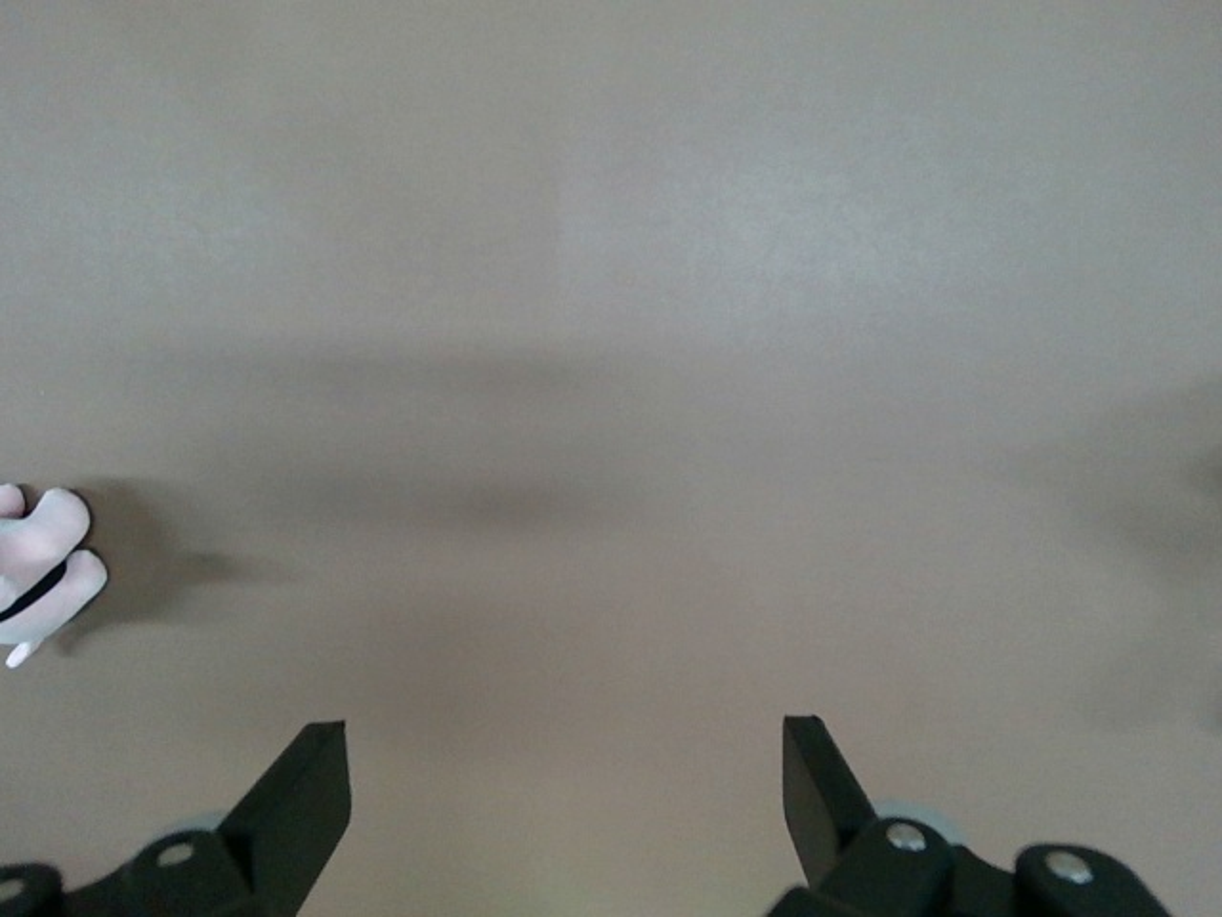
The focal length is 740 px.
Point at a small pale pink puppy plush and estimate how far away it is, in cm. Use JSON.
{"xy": [41, 539], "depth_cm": 54.2}
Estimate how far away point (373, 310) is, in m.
0.539
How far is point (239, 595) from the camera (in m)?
0.597
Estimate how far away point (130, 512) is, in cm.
58.6
